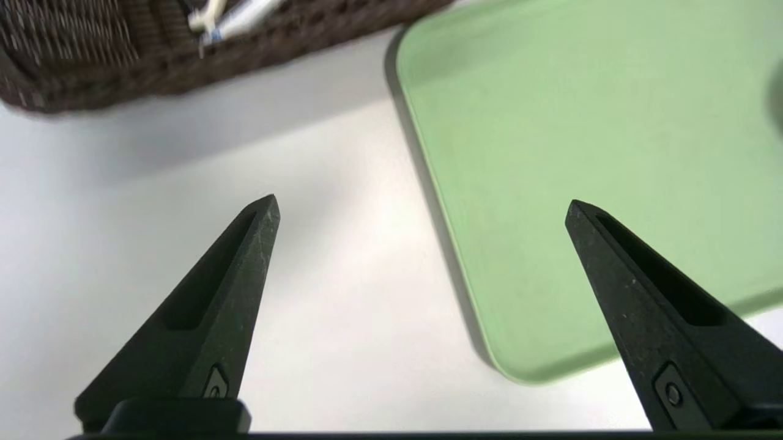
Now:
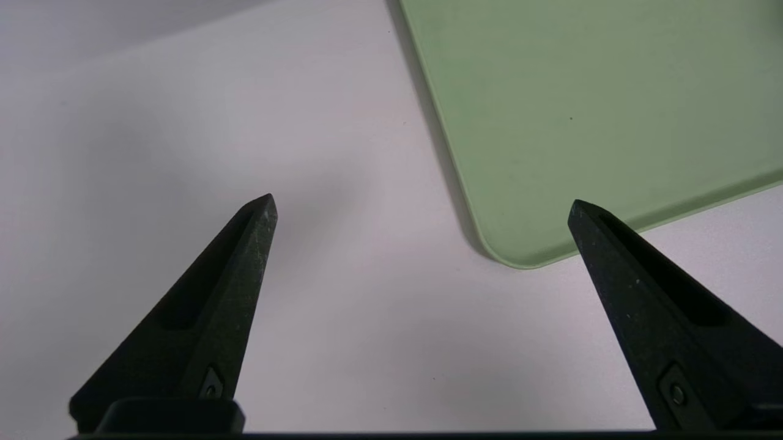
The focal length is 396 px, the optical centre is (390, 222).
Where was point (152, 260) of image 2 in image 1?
hidden
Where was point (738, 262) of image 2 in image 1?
hidden
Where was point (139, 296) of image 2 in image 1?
hidden
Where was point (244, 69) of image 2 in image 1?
[270, 191]
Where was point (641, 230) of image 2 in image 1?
hidden
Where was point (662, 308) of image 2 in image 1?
on the gripper
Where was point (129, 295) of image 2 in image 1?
hidden
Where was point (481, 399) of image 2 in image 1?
out of view
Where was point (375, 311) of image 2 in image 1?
[389, 419]
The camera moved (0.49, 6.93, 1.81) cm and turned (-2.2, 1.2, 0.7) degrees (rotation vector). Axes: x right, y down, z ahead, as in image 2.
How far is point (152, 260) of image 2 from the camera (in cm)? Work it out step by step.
In image 1: hidden, so can't triangulate
Depth ≈ 26.2 cm
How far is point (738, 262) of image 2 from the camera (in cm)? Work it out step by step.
In image 1: hidden, so can't triangulate
Depth ≈ 27.6 cm
